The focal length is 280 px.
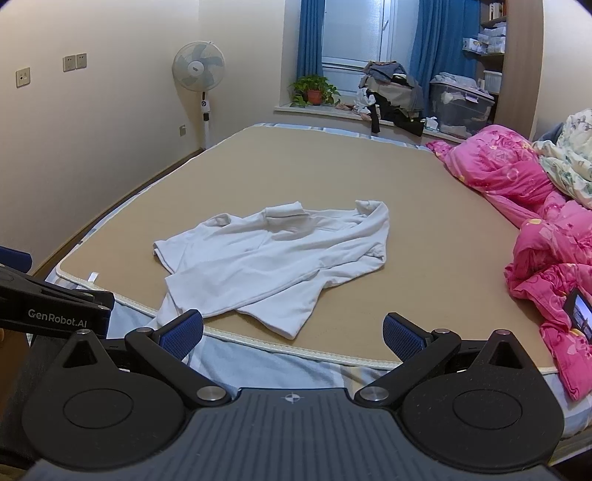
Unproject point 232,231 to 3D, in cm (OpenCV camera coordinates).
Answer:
(-15.0, -4.3, 62.9)

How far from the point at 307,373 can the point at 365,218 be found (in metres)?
0.46

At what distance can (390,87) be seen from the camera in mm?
1899

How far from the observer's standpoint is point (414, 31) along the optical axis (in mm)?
1844

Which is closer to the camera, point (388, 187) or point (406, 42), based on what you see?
point (388, 187)

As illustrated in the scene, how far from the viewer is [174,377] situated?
0.203ft

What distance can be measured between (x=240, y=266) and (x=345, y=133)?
1359mm

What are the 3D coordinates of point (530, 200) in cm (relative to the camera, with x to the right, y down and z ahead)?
(94.8, -20.3, 82.6)

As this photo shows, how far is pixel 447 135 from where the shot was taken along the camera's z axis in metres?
1.77

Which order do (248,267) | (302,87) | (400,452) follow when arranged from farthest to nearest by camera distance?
(302,87), (248,267), (400,452)

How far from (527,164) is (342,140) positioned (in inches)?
38.93

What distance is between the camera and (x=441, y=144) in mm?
1468

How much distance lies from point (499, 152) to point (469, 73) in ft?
5.03

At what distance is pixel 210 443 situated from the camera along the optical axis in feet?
0.14

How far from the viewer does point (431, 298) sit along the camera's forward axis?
20.18 inches

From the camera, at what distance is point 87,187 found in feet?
4.26

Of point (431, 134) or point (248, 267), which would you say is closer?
point (248, 267)

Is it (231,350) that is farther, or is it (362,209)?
(362,209)

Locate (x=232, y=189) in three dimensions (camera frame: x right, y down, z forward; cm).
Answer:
(-21.0, -19.6, 86.3)

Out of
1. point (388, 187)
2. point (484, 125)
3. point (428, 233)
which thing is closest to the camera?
point (428, 233)

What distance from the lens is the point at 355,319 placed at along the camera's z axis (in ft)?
1.54

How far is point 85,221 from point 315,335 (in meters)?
1.64

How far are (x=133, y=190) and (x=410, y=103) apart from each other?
228.5 cm
